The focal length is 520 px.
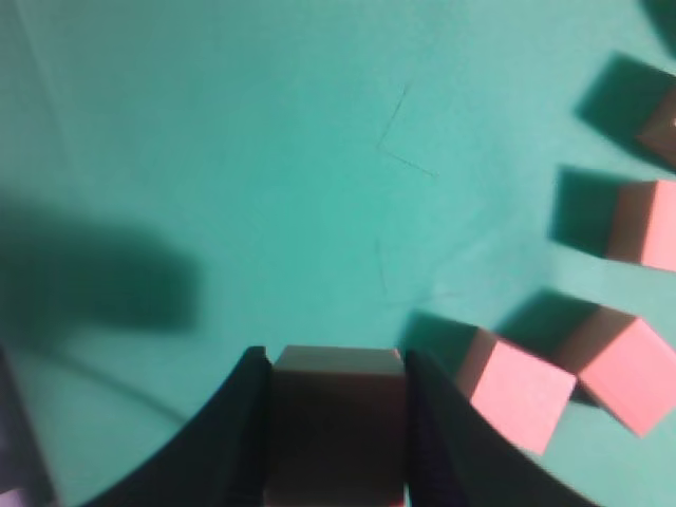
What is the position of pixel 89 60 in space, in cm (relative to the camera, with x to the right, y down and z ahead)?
(-11.0, -7.6, 22.9)

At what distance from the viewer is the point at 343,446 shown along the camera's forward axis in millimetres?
99

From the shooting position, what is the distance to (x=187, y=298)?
22.2cm

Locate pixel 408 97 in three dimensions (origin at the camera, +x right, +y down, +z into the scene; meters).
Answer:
(0.028, -0.057, 0.216)

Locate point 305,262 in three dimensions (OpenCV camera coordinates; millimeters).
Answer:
(-15, 12, 218)

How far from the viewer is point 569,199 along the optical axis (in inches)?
8.30

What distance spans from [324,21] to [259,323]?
0.131m

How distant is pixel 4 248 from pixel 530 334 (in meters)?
0.228

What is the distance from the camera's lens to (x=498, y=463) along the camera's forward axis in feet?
0.246

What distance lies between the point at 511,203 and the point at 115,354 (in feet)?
0.589

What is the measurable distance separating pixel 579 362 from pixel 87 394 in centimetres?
20.1

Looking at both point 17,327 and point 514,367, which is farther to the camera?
point 17,327

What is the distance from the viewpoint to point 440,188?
0.215m

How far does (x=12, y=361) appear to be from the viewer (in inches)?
9.01

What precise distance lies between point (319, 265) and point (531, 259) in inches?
3.43

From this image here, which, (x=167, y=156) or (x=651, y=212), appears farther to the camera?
(x=167, y=156)

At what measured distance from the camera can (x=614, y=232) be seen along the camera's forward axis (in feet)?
0.674

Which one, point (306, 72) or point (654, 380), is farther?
point (306, 72)

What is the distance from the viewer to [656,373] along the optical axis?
0.598ft

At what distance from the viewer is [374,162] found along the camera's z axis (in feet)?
0.710

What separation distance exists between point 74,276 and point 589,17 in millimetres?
243
